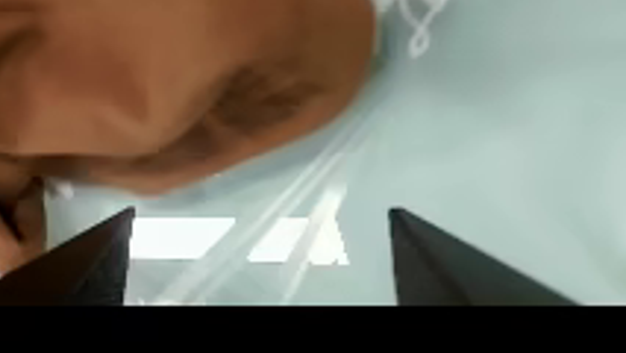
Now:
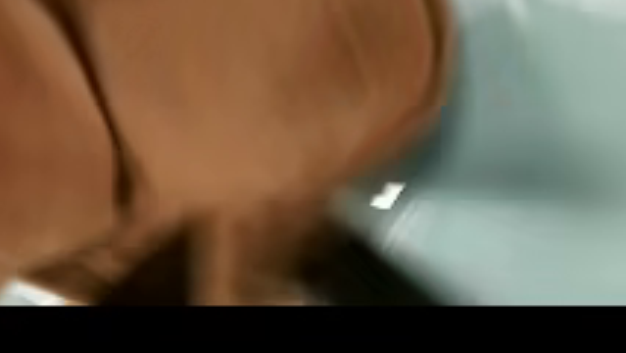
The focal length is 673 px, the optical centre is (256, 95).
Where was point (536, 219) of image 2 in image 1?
out of view
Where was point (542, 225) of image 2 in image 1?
out of view
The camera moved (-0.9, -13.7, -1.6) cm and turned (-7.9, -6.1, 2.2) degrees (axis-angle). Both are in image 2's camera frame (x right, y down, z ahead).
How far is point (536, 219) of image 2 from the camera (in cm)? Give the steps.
Same point in image 1: out of view, so can't triangulate
Depth ≈ 15.2 cm
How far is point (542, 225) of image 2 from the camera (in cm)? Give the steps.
Same point in image 1: out of view, so can't triangulate
Depth ≈ 15.2 cm
